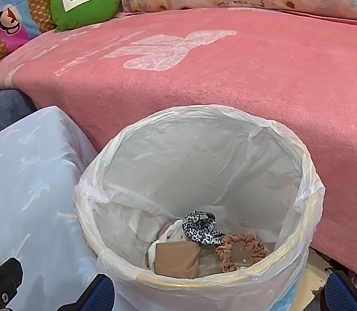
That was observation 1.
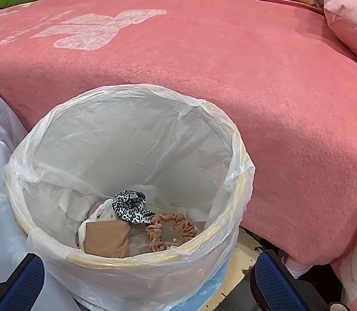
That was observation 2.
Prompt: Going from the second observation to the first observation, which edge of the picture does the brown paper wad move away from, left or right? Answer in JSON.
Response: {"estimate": "left"}

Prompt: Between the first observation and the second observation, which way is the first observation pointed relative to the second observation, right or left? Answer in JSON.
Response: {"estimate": "left"}

